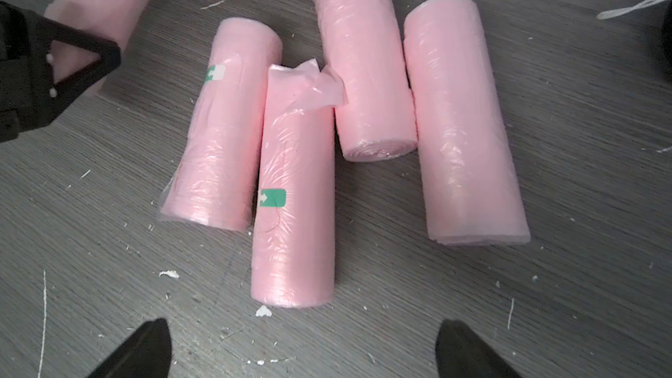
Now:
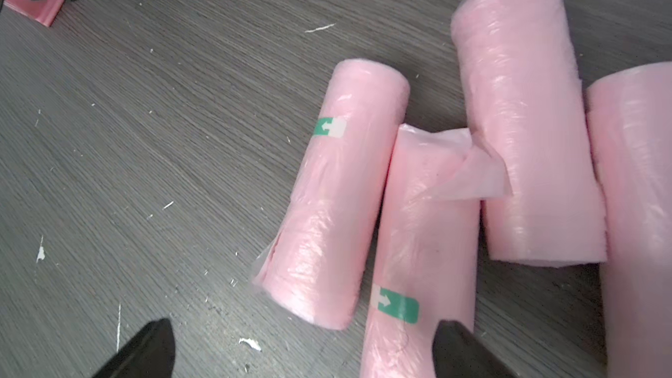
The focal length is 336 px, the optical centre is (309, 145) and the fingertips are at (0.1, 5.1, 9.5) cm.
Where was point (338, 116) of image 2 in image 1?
[219, 63]
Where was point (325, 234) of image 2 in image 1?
[214, 156]
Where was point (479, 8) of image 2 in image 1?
out of view
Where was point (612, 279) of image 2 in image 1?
[422, 152]
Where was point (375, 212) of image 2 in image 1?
[257, 137]
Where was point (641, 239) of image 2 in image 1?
[434, 118]
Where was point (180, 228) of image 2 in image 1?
[98, 192]
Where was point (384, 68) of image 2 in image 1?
[255, 23]
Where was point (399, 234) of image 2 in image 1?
[271, 145]
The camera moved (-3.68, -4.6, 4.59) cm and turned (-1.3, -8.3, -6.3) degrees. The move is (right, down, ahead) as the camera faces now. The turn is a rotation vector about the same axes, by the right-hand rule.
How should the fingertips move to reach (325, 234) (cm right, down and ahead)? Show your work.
Same point in image 1: (214, 156)
Lens distortion: small
Without the rotation = (214, 156) rotated by (1.3, 8.3, 6.3) degrees = (265, 141)
Parallax in y = 141 - 234 = -93 px
Pixels from centre = 141 - 145 = -4 px
Depth = (focal length × move down - pixels from centre × move ahead) / parallax = (336 × (-4.6) - (-4) × 4.59) / (-93) = (-1545.6 - (-18.36)) / (-93) = -1527.24 / (-93) = 16.4 cm
Right of the camera ≈ 0.8 cm
Down from the camera ≈ 4.1 cm
Offset = (right, down, depth) - fingertips = (0.8, 4.1, 16.4) - (0.1, 5.1, 9.5) = (0.7, -1.0, 6.9) cm
Between the fingers? no
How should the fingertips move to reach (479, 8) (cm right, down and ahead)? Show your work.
Same point in image 1: out of view, so can't triangulate
Depth by eye ≈ 18.3 cm
Right of the camera ≈ 9.3 cm
Down from the camera ≈ -7.0 cm
Offset = (right, down, depth) - fingertips = (9.3, -7.0, 18.3) - (0.1, 5.1, 9.5) = (9.2, -12.1, 8.8) cm
Between the fingers? no
